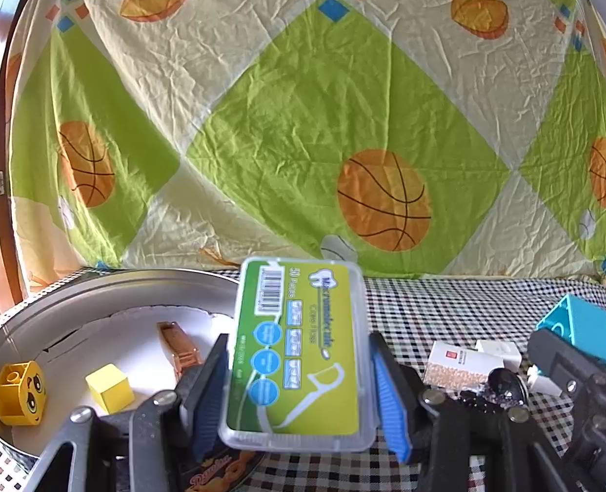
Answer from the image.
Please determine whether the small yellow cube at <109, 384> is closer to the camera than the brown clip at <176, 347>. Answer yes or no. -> Yes
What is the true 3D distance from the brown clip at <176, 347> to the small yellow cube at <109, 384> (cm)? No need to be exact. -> 7 centimeters
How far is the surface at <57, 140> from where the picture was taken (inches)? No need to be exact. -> 15 inches
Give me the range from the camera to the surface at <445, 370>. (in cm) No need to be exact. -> 22 centimeters
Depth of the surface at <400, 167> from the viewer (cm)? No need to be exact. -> 42 centimeters
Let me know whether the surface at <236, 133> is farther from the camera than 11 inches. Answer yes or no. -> Yes
